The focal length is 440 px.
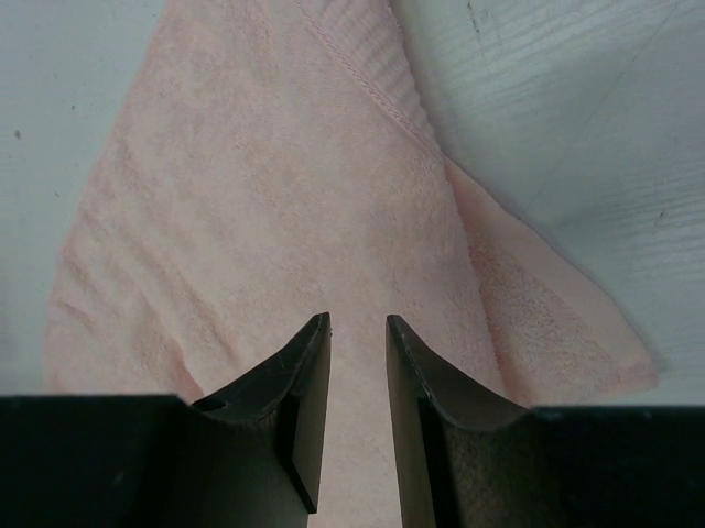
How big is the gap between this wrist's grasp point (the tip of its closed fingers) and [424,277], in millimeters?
58

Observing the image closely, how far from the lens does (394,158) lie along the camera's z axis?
181mm

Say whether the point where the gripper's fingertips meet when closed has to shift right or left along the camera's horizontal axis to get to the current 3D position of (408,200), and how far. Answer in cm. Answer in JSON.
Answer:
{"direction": "right", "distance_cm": 2.2}

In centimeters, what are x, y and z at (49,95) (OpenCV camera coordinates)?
(-19.4, -11.0, 26.6)

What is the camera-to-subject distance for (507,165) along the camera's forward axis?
16.7 centimetres

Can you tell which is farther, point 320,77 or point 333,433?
point 333,433

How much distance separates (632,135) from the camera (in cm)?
14.6

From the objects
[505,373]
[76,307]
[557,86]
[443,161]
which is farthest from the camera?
[76,307]

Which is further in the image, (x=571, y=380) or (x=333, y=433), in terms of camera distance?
(x=333, y=433)

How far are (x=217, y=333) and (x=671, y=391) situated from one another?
24.4 cm

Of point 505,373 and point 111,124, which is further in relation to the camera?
point 111,124

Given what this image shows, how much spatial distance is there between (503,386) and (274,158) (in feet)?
0.508

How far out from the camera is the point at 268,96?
0.200m

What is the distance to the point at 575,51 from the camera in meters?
0.144

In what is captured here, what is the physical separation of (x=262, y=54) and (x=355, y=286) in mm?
116

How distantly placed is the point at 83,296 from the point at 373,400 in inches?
9.76

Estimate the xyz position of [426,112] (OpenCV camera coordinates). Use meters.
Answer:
(0.026, -0.063, 0.172)

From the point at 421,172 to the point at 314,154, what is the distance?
0.176 feet

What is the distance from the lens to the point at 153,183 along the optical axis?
25.4cm

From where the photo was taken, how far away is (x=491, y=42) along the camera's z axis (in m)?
0.153

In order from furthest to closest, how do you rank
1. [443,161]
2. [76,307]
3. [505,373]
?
[76,307] > [505,373] > [443,161]

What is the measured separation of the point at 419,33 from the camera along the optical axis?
0.534 feet

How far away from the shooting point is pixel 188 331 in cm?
29.3

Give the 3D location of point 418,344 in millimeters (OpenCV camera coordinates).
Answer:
(14, 19, 111)

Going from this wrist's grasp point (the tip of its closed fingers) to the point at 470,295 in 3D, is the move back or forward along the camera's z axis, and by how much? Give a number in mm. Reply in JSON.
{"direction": "forward", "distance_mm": 41}

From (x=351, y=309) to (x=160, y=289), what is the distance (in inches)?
5.71

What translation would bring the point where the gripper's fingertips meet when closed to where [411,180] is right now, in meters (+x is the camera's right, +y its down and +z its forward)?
(0.023, -0.056, 0.034)
